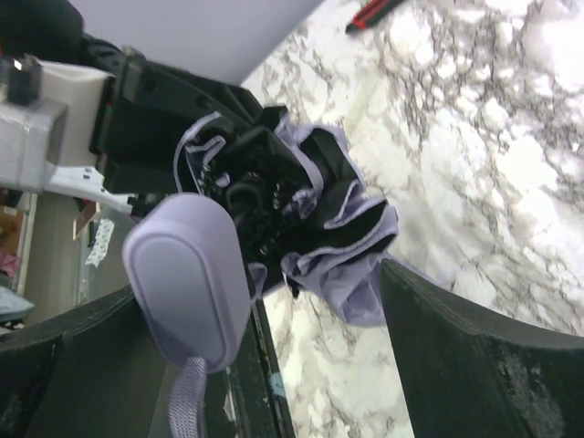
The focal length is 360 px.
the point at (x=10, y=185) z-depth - 17.1 cm
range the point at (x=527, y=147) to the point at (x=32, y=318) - 229.7 cm
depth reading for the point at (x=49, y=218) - 237.5 cm
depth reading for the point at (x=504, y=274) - 33.3 cm
